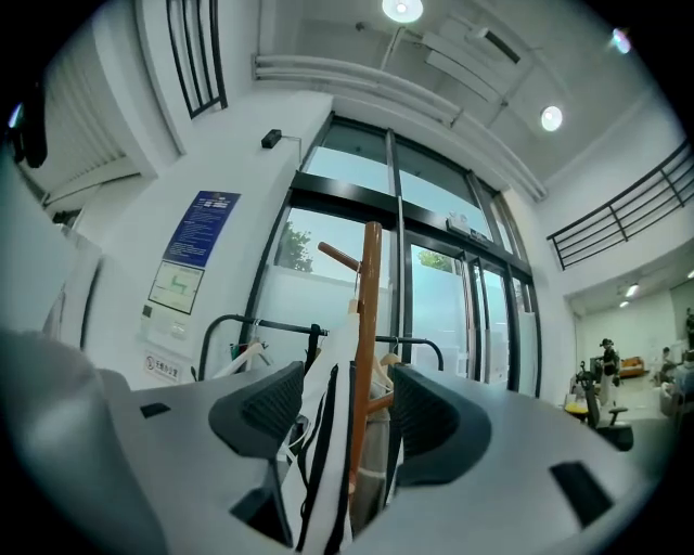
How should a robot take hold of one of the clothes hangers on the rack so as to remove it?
Grip its neck and lift gently
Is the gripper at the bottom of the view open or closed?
The gripper is open, with a gap between its two dark fingers.
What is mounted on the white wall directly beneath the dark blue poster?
A notice with a green diagram
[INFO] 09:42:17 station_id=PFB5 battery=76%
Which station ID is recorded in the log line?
PFB5
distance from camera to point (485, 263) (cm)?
153.0
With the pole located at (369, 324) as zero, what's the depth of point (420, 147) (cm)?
186.7
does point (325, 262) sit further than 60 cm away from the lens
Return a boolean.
true
